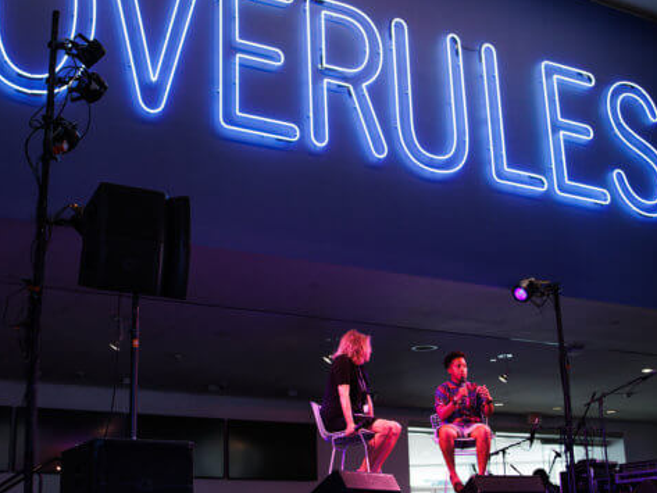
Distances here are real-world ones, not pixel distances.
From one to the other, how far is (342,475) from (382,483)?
36 cm

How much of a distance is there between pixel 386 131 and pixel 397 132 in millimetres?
99

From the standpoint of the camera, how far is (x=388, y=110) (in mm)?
7743

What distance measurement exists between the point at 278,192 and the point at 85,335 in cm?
367

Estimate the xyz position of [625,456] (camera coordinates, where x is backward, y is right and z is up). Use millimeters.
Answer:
(-17147, 5723, -4047)

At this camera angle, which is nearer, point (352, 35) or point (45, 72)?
point (45, 72)

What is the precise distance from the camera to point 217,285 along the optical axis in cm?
745

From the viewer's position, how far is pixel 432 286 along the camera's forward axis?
7593 mm

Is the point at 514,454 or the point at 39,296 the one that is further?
the point at 514,454

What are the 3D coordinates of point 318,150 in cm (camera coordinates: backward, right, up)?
(-720, -8, 79)

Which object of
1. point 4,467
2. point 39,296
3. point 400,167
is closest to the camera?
point 39,296

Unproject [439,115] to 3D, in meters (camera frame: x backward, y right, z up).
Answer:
(-8.00, 1.00, 1.18)

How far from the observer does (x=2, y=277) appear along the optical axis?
7.18 meters

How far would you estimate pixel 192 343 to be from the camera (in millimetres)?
9963

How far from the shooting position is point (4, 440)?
1158 cm

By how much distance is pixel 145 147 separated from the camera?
21.2ft

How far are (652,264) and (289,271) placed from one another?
385 centimetres

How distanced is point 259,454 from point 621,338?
235 inches

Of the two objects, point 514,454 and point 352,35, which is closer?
point 352,35

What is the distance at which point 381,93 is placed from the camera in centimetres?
776

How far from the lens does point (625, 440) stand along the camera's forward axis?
17.2m

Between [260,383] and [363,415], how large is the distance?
6.18m

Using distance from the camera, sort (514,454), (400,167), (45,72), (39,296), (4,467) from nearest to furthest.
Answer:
(39,296) → (45,72) → (400,167) → (4,467) → (514,454)
